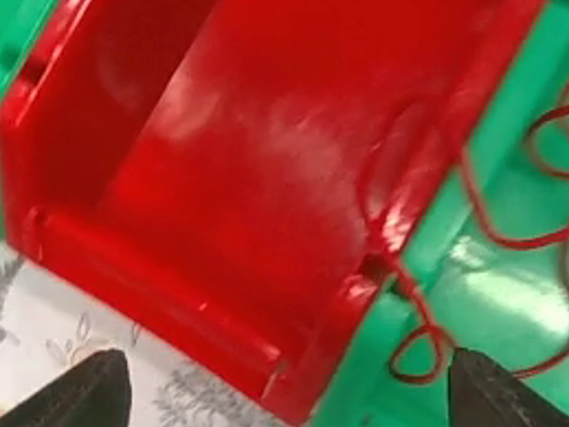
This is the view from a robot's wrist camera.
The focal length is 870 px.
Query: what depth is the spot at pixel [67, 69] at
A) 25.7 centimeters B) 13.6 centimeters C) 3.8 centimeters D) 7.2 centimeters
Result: A
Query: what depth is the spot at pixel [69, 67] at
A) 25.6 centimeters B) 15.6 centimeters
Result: A
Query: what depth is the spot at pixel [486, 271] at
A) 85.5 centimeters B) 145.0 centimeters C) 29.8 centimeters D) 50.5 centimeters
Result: C
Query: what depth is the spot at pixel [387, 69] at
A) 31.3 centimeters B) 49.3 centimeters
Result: A
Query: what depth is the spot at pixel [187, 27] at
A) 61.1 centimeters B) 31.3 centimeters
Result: B
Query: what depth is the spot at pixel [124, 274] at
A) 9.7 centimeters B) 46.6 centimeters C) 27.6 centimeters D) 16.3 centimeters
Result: C
